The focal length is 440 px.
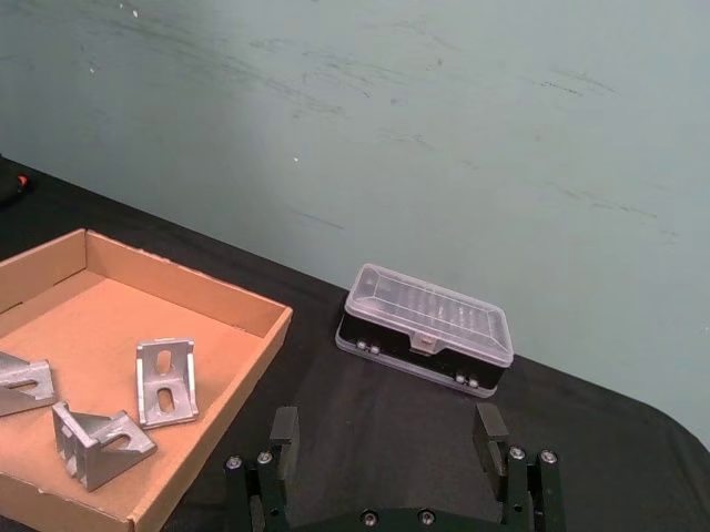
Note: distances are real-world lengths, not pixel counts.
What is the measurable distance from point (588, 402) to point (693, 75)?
17.09 inches

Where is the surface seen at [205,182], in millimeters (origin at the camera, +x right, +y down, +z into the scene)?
(-269, -154, 790)

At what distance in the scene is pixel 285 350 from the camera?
1.240 ft

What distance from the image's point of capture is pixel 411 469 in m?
0.309

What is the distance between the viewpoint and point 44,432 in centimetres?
25.3

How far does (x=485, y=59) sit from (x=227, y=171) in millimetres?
454

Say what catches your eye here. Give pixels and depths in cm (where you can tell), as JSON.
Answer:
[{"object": "box", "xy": [255, 343]}, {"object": "angle irons", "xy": [166, 380], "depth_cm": 30.5}]

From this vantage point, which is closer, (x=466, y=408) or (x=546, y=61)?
(x=466, y=408)

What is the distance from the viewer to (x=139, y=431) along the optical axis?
0.861 ft

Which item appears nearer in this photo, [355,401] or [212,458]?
[212,458]

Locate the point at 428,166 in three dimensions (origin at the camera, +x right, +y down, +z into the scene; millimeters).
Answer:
(115, -155, 676)

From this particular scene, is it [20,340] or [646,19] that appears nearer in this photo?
[20,340]

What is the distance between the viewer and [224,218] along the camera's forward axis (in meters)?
0.812

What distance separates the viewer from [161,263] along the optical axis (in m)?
0.373

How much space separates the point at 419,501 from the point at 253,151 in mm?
613

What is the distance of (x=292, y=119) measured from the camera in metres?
0.703

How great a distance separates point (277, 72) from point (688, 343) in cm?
76.7

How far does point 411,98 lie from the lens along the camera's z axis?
0.643 m
